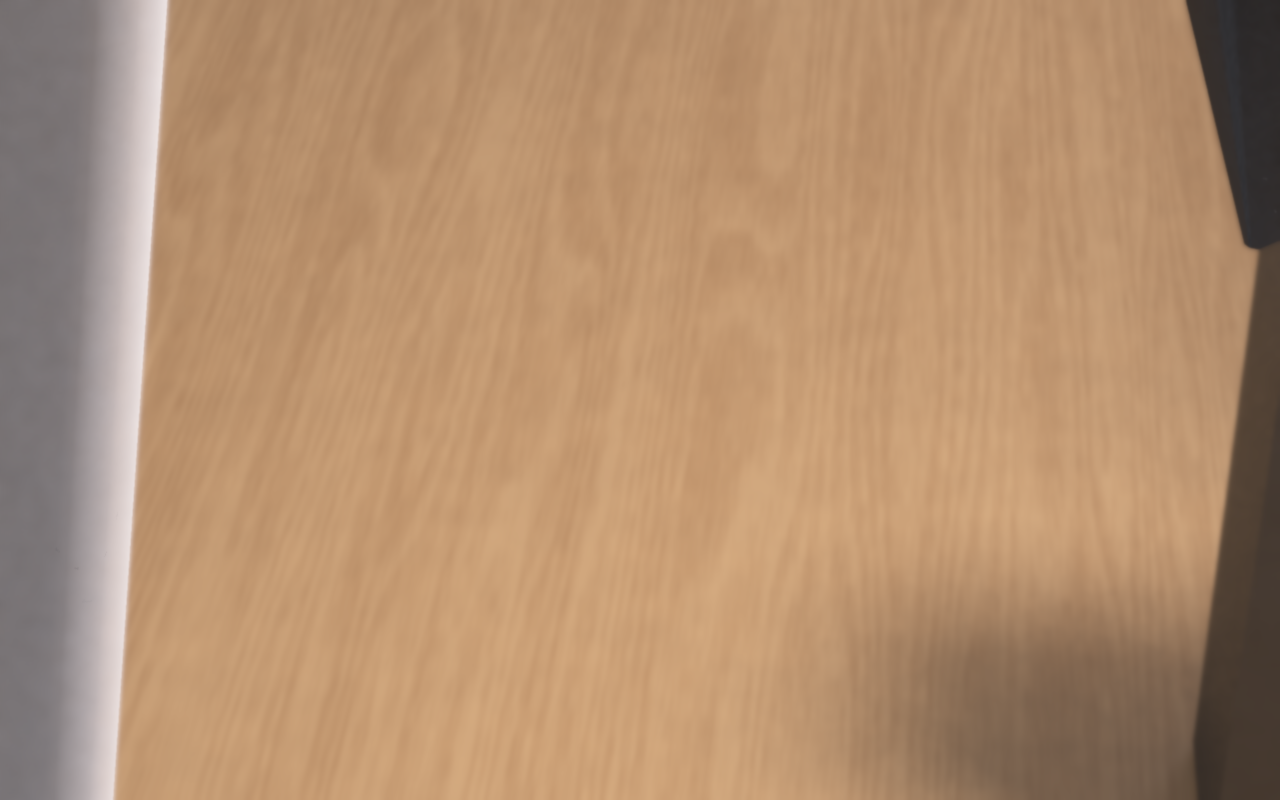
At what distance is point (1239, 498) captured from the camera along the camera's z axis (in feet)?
6.29

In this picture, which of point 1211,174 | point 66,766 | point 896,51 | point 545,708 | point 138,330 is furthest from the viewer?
point 896,51

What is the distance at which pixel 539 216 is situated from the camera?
8.942ft

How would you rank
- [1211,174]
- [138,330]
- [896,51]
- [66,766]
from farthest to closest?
[896,51]
[1211,174]
[66,766]
[138,330]

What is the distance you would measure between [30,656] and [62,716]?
17 mm

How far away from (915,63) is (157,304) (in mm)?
828

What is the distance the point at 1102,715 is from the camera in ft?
7.09

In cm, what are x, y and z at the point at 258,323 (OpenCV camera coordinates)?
(-34.0, -6.8, 258.9)

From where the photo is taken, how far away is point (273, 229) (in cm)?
271.4

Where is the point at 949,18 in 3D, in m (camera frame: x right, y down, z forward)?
(0.322, -0.397, 3.023)

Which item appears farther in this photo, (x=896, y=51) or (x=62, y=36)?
(x=896, y=51)

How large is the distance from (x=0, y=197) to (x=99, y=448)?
0.05m

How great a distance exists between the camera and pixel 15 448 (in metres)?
0.45

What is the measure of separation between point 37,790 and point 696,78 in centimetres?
247.3

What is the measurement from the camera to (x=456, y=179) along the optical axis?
2781mm

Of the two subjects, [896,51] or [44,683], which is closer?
[44,683]

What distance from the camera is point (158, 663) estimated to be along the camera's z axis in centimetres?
222.2

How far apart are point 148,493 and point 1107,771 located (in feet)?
2.69

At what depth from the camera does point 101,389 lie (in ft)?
1.49

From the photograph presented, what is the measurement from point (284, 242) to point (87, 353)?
2.27m

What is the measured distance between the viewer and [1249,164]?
0.55 metres

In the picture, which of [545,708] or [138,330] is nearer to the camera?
[138,330]

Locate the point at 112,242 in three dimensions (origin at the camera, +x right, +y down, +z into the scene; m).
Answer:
(-0.080, -0.024, 0.440)
